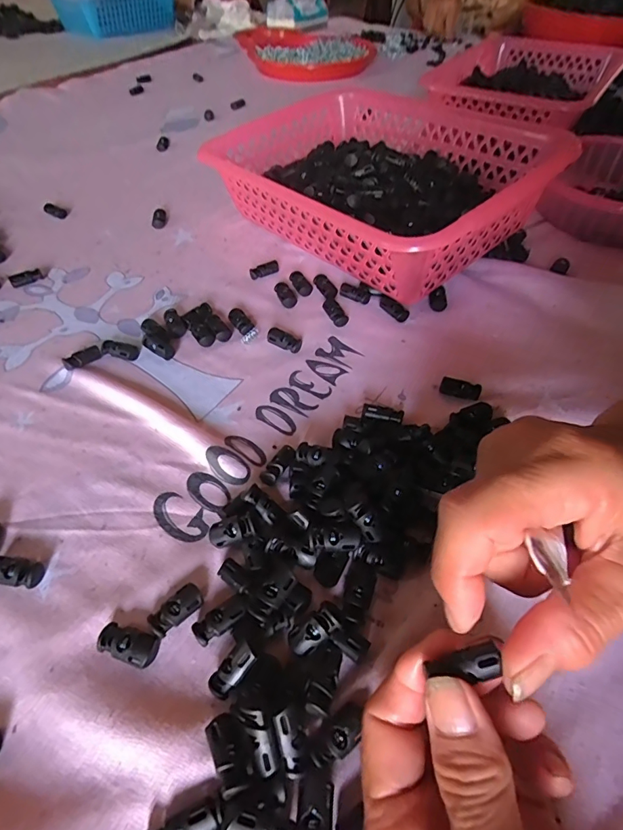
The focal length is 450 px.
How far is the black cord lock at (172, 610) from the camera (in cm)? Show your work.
Opposite edges: (151, 629), (200, 590)
True size ~ 3.1 cm
Apparent size = sqrt((200 - 151)**2 + (629 - 590)**2) = 63 px
Distance from the camera = focal length * true size / apparent size = 450 * 3.1 / 63 = 22.1 cm
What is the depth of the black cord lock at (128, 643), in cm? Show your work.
Opposite edges: (100, 632), (156, 655)
True size ~ 2.9 cm
Apparent size = sqrt((156 - 100)**2 + (655 - 632)**2) = 61 px
Distance from the camera = focal length * true size / apparent size = 450 * 2.9 / 61 = 21.4 cm
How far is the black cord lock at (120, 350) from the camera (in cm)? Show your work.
Opposite edges: (101, 344), (139, 355)
True size ~ 3.1 cm
Apparent size = sqrt((139 - 101)**2 + (355 - 344)**2) = 40 px
Distance from the camera = focal length * true size / apparent size = 450 * 3.1 / 40 = 34.9 cm
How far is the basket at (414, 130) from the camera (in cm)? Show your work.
Opposite edges: (199, 150), (528, 221)
True size ~ 33.0 cm
Apparent size = sqrt((528 - 199)**2 + (221 - 150)**2) = 337 px
Distance from the camera = focal length * true size / apparent size = 450 * 33.0 / 337 = 44.1 cm
